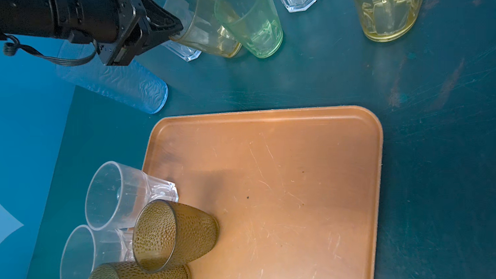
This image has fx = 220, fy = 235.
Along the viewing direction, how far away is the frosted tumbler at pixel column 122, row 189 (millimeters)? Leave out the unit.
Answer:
275
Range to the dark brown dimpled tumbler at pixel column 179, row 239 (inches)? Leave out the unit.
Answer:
9
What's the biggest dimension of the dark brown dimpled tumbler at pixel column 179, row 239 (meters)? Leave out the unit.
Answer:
0.09
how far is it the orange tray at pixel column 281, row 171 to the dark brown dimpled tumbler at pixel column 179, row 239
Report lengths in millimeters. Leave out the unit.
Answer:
135
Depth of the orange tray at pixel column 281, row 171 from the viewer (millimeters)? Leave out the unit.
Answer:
282
